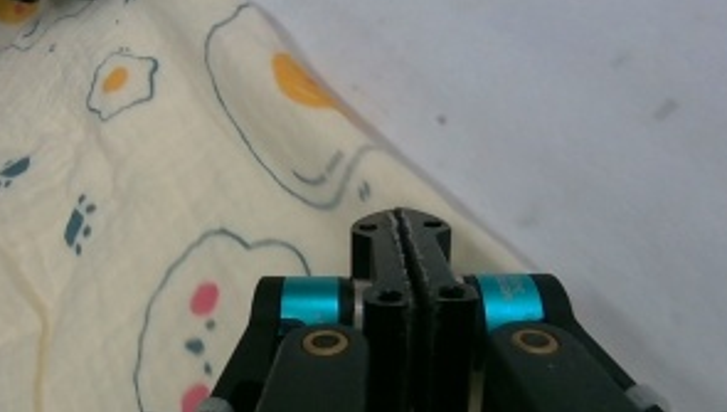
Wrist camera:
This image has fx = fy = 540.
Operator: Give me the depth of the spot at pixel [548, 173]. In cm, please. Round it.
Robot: About 11 centimetres
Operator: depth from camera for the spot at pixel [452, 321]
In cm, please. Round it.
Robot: About 8 centimetres
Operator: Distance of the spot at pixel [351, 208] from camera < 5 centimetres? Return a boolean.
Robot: False
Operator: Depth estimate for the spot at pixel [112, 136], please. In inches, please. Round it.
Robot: About 7 inches
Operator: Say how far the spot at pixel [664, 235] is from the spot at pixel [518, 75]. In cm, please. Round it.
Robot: About 5 centimetres
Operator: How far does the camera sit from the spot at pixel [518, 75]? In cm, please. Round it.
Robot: About 12 centimetres
